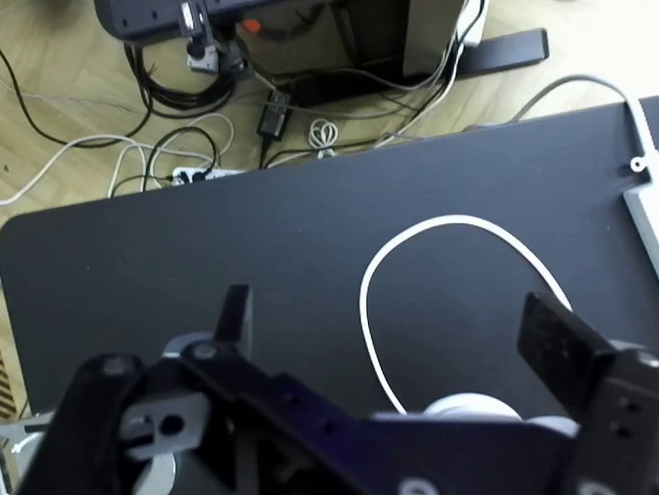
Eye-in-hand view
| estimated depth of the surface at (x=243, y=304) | 6 in |
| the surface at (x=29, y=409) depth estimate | 27 in |
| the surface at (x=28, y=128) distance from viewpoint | 60 in |
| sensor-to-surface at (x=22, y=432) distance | 23 in |
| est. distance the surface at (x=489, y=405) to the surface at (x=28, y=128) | 62 in |
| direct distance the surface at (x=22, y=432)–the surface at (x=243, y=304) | 24 in |
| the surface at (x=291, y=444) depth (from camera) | 3 in |
